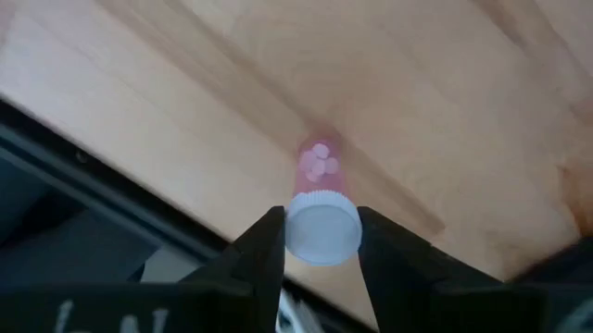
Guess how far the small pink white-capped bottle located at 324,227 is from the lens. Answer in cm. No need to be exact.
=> I'd say 10 cm.
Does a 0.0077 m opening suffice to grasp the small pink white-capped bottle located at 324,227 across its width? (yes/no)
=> No
